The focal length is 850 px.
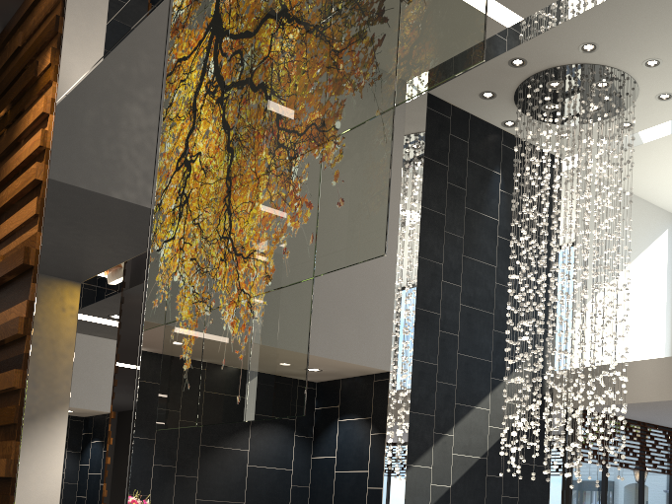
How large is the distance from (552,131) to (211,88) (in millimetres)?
5871

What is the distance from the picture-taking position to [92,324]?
2389 millimetres

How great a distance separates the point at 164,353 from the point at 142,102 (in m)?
2.10

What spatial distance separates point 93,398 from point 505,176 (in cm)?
855

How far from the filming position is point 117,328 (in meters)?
2.43

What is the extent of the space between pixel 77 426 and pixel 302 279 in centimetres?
144

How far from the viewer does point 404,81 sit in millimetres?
3324

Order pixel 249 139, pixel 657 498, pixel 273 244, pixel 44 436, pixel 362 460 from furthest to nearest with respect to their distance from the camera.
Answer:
1. pixel 657 498
2. pixel 362 460
3. pixel 249 139
4. pixel 273 244
5. pixel 44 436

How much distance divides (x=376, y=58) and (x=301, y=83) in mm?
529

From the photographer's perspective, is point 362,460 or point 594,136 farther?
point 594,136

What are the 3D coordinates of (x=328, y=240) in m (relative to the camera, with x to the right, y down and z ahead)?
(-0.03, -0.04, 3.49)

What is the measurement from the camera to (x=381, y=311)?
346 inches

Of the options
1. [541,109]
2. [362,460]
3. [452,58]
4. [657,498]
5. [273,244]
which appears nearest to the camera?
[452,58]

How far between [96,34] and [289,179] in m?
1.35

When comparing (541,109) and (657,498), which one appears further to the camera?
(657,498)

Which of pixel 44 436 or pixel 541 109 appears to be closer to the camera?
pixel 44 436

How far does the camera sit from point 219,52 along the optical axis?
469cm

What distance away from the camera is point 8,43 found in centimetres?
299

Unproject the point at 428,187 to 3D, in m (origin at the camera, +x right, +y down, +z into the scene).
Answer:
(1.01, -0.67, 9.54)

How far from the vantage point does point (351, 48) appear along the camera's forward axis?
367 centimetres

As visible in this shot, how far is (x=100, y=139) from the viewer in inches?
99.8

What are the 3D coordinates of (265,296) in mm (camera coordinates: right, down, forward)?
(-306, 196, 3782)

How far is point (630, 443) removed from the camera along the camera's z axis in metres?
10.8
